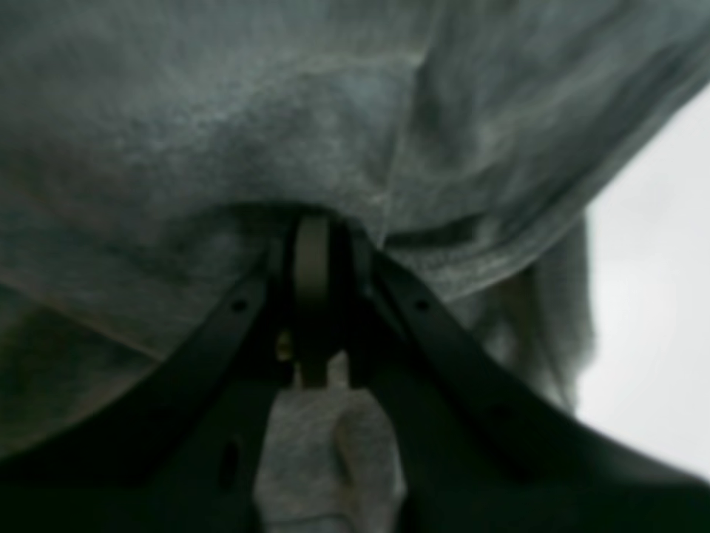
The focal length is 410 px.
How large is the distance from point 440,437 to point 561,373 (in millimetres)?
96

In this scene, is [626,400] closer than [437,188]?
No

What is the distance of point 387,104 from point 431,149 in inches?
0.68

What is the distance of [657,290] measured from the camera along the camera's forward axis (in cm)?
16.0

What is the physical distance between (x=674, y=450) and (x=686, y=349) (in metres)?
0.044

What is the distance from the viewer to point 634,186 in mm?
153

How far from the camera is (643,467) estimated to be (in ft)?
0.167

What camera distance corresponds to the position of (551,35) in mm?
118

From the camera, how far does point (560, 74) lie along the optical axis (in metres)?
0.119

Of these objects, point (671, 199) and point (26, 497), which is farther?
point (671, 199)

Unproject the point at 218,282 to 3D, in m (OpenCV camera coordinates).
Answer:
(-0.043, 0.005, 0.124)

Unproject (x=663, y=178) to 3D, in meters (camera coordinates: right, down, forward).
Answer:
(0.111, -0.032, 0.153)

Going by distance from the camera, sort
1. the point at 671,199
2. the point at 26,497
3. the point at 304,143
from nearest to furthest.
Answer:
the point at 26,497 < the point at 304,143 < the point at 671,199

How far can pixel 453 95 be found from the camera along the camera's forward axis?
112 millimetres

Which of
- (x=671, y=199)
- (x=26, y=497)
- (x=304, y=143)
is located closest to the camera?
(x=26, y=497)

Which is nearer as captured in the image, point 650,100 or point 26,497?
point 26,497

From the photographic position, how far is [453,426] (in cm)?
6.2

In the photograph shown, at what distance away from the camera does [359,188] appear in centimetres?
11.5

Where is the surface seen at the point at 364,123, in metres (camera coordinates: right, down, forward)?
(0.003, -0.039, 0.111)

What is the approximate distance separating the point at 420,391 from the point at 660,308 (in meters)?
0.139

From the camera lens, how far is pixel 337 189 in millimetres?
115

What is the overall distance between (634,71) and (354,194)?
9.1 centimetres

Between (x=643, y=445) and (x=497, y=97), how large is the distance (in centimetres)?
15.5
